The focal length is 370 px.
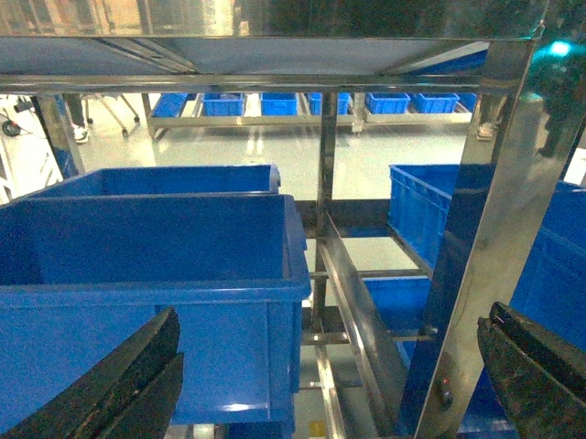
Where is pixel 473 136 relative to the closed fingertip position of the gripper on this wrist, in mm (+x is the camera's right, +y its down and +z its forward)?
(81, -71, 92)

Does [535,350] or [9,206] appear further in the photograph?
[9,206]

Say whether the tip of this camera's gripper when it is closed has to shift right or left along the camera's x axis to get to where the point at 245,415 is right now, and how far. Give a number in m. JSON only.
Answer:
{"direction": "left", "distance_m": 0.068}

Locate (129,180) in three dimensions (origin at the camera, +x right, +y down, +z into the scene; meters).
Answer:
(-0.440, -0.124, 0.944)

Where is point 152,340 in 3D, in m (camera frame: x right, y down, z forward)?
(-0.034, 0.025, 0.084)

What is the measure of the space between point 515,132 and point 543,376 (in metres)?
0.125

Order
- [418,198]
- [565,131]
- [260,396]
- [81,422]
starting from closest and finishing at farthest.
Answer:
[81,422] < [565,131] < [260,396] < [418,198]

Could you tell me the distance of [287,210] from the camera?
54.2 cm

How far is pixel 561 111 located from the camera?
16.2 centimetres

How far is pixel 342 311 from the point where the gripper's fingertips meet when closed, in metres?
0.585

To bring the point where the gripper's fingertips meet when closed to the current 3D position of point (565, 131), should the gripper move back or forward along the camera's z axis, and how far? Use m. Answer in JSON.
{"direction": "forward", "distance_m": 0.068}

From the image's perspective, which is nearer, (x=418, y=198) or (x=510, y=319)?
(x=510, y=319)

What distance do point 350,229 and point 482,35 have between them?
874 millimetres

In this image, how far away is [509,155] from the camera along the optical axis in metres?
0.174

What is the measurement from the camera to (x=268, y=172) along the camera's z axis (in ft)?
3.082

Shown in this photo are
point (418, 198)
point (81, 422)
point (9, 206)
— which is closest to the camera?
point (81, 422)

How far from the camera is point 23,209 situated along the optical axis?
2.023ft

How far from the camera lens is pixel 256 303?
33.7 centimetres

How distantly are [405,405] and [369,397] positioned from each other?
0.409ft

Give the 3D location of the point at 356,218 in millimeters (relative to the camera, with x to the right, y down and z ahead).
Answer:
(154, -31, 1040)

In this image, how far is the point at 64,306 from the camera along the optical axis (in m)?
0.322

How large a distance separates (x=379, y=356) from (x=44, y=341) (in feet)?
1.248

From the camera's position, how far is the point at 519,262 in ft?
0.679

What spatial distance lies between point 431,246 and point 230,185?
0.506 meters

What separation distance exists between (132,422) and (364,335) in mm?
510

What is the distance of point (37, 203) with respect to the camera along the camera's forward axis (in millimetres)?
621

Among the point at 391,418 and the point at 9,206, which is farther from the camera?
the point at 9,206
